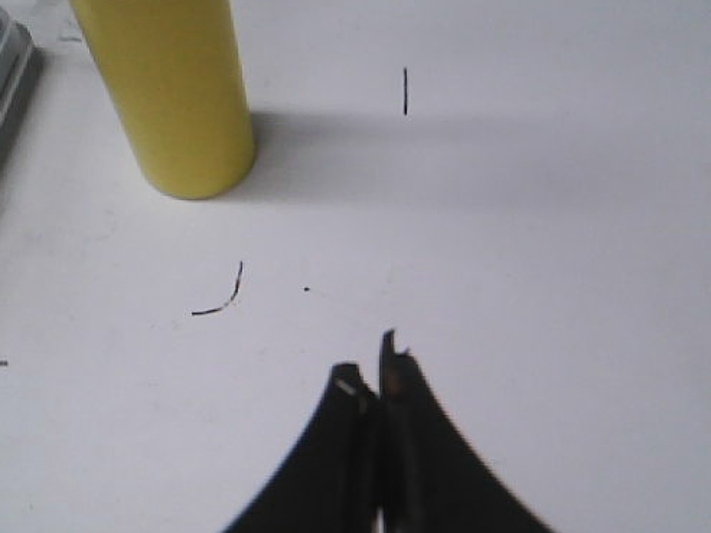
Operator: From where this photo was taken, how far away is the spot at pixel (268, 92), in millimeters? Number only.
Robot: 418
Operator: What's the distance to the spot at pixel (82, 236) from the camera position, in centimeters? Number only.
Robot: 36.8
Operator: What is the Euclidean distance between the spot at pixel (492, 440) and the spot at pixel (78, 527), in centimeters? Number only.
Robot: 17.7
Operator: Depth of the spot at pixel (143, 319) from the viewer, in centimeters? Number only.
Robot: 34.6
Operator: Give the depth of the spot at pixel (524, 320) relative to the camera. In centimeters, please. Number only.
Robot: 34.8
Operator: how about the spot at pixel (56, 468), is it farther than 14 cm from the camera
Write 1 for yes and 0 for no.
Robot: 1
